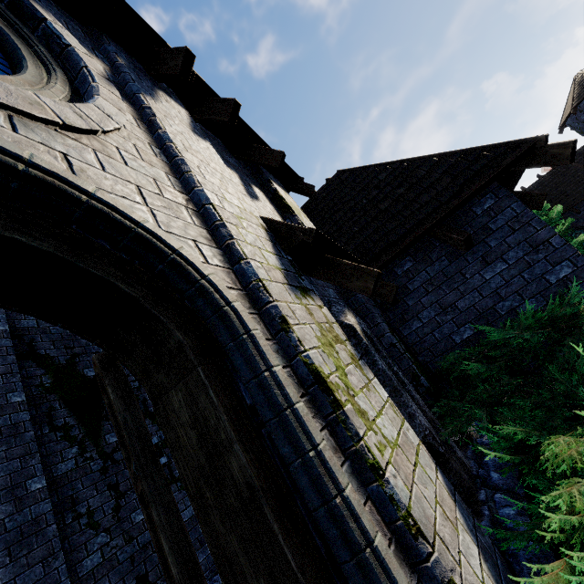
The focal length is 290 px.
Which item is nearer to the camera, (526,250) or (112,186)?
(112,186)

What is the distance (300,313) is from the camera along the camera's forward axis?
2.09 m

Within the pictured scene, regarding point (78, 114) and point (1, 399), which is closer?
point (78, 114)

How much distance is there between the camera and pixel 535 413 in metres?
2.20

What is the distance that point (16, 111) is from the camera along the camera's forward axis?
129 cm

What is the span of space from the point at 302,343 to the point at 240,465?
2.58ft

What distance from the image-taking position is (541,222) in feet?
14.8

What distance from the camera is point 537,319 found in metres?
3.35

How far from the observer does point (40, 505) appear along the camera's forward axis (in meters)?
4.42

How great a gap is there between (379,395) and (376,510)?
0.87 meters

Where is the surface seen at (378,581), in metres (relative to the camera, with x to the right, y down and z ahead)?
(0.30, 1.01, 1.01)

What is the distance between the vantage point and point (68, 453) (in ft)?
17.5

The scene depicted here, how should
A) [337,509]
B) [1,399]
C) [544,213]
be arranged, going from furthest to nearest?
[544,213] > [1,399] > [337,509]

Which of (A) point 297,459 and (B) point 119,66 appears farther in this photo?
(B) point 119,66

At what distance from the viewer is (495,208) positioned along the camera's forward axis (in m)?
4.78

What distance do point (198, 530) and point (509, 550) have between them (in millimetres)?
5913

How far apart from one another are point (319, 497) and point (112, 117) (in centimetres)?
256

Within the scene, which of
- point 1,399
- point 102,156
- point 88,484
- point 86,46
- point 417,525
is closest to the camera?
point 417,525

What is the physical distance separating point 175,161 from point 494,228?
4.88 metres

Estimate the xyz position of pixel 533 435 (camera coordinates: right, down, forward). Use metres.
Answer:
(1.67, 1.00, 2.02)

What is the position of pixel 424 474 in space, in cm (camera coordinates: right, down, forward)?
(86, 118, 189)

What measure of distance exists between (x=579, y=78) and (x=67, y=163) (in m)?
35.5

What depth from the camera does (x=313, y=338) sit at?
1960mm
